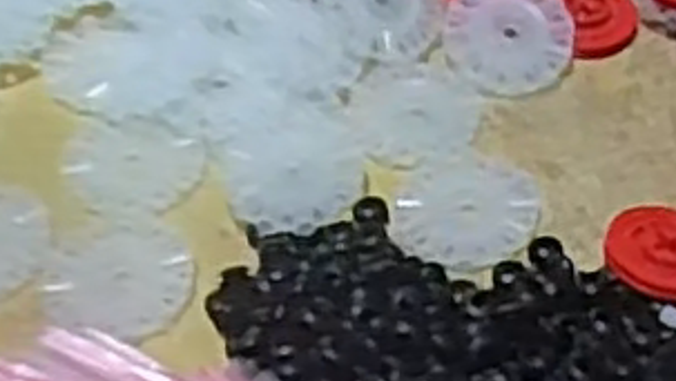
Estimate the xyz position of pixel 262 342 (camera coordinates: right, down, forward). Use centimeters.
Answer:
(-1.9, 3.8, 34.8)

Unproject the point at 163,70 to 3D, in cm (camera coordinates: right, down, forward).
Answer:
(-5.1, -3.6, 40.7)

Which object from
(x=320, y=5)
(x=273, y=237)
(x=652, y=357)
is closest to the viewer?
(x=652, y=357)

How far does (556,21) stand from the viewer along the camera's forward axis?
412mm

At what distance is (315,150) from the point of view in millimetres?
388

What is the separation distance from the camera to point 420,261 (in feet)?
1.190

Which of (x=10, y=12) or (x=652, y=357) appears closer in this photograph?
(x=652, y=357)

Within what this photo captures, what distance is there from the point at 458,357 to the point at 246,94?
0.113 meters

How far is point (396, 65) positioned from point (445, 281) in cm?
8.4

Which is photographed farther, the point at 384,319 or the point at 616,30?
the point at 616,30

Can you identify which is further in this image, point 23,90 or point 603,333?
point 23,90

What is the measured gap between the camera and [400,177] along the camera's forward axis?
1.269 ft

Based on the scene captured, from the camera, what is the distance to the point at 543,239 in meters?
0.367

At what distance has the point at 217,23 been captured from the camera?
41.2 centimetres

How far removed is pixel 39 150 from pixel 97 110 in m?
0.020

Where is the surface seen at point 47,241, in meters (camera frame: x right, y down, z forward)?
(-0.078, 0.014, 0.380)

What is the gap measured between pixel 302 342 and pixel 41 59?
0.137 meters

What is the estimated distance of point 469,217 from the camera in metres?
0.374

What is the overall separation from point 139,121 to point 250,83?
3.4 cm

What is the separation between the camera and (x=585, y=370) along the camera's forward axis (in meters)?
0.323

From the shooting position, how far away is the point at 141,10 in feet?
1.369

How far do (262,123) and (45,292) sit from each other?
77 mm

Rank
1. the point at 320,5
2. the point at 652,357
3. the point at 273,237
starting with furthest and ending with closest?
the point at 320,5, the point at 273,237, the point at 652,357
